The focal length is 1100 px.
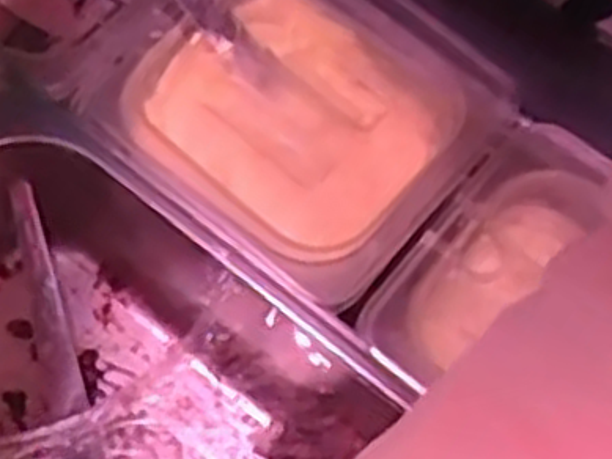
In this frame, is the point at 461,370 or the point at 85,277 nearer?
the point at 461,370

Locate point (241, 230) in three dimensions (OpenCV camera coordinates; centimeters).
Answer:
(-3.1, 0.0, 53.0)

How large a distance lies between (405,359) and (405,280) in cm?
4.2

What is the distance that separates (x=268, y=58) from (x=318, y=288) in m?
0.143

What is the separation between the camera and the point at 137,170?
1.757ft

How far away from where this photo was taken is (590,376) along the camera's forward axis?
0.326 m

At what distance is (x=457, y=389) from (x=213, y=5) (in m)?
0.303

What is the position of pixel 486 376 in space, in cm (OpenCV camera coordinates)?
(5.8, 4.7, 35.2)

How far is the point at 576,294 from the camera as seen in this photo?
0.349 m

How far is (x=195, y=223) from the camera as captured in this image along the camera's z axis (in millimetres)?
528

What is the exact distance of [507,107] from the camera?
22.52 inches

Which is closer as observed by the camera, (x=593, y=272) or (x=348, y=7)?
(x=593, y=272)

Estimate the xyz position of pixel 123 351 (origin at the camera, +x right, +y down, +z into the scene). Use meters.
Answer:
(-0.100, 0.067, 0.597)

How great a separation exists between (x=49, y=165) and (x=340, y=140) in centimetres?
16.1

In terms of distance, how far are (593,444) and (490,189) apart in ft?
0.801

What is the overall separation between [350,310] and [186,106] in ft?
0.512

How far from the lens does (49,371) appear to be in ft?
1.891

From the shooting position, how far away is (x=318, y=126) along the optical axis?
59.2cm

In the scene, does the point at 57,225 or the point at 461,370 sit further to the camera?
the point at 57,225

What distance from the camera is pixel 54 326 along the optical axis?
23.02 inches

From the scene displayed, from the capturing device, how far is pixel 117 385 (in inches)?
23.14
